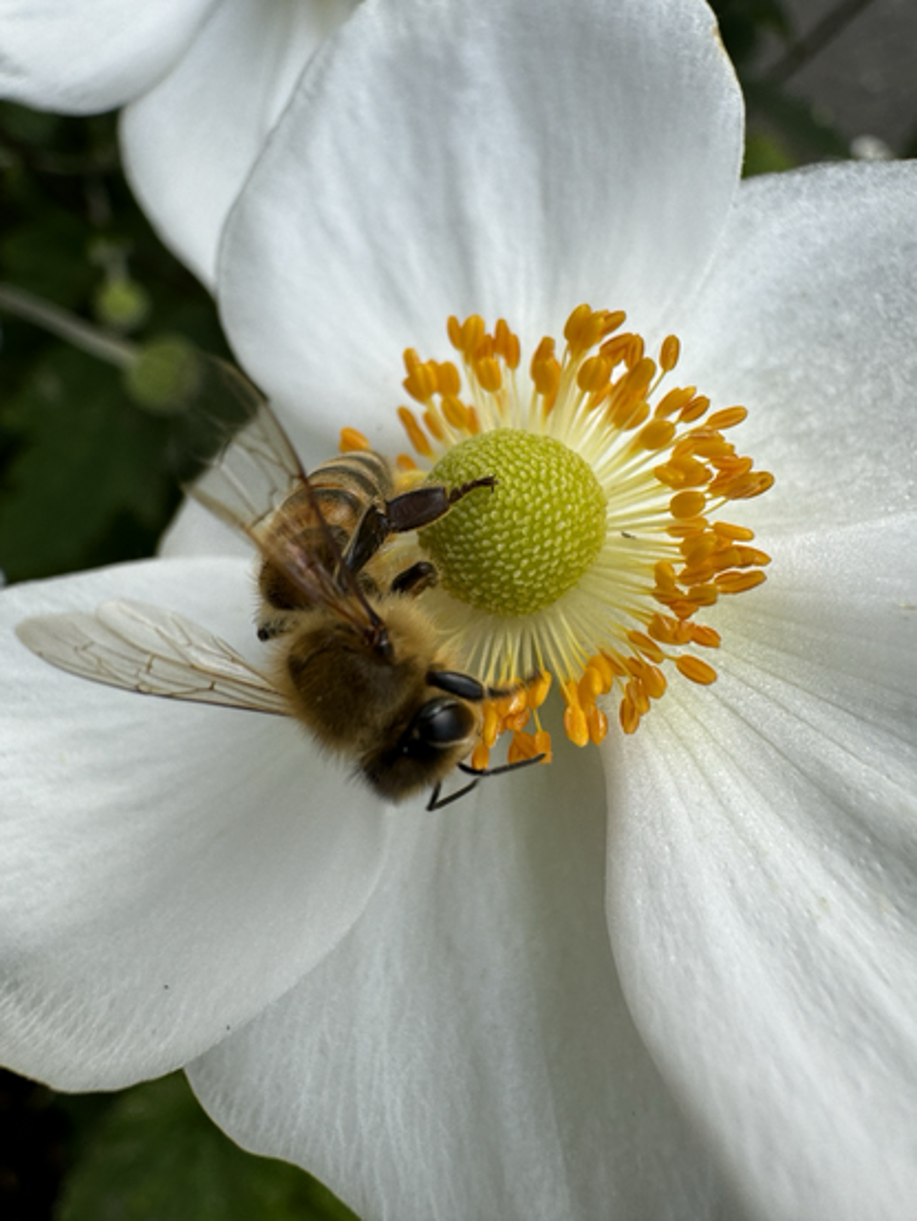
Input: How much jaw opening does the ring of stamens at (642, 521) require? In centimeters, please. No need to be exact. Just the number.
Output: 2
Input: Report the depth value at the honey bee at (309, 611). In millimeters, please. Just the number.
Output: 76
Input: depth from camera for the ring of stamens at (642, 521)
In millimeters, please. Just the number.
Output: 88
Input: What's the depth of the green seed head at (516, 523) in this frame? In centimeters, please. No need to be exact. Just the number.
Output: 8
